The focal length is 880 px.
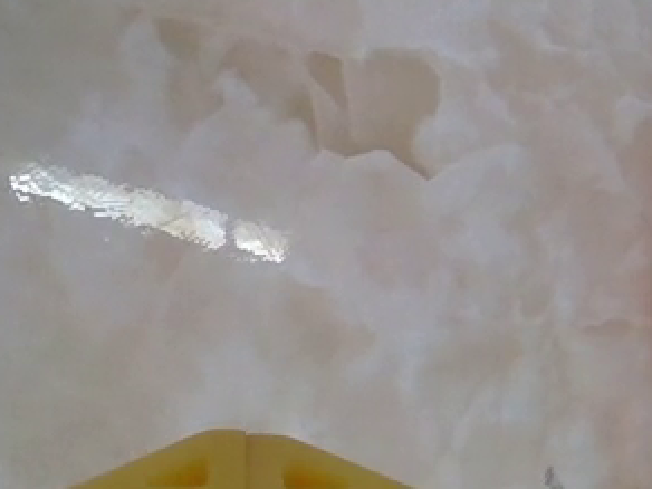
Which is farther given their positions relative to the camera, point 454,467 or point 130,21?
point 454,467

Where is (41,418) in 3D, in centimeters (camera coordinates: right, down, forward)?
(-5.3, 3.3, 16.4)

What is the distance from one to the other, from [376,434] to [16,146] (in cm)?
11.3

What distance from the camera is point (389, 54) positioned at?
0.20 m

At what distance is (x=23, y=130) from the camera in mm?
151

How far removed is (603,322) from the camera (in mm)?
268

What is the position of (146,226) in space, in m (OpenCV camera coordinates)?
(-0.035, -0.004, 0.170)

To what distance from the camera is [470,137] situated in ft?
0.73

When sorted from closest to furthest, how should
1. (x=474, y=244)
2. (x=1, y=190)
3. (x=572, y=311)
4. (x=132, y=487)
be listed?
(x=132, y=487) → (x=1, y=190) → (x=474, y=244) → (x=572, y=311)

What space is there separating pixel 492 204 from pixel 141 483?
6.50 inches

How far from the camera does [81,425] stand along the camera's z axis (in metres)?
0.17

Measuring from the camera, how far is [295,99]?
0.19 m

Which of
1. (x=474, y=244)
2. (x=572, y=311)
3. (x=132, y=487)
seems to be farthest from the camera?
(x=572, y=311)

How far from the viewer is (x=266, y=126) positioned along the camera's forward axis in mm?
183

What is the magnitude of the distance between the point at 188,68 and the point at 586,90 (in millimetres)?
124

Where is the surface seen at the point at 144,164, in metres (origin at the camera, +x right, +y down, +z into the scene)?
(-0.035, -0.016, 0.167)

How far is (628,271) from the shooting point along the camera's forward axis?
0.892 feet

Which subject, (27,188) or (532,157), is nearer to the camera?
(27,188)

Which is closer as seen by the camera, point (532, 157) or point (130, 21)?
point (130, 21)

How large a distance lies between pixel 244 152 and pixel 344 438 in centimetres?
7.4

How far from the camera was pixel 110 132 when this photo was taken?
162 mm

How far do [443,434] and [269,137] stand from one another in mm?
96

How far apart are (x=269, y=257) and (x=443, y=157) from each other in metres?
0.05
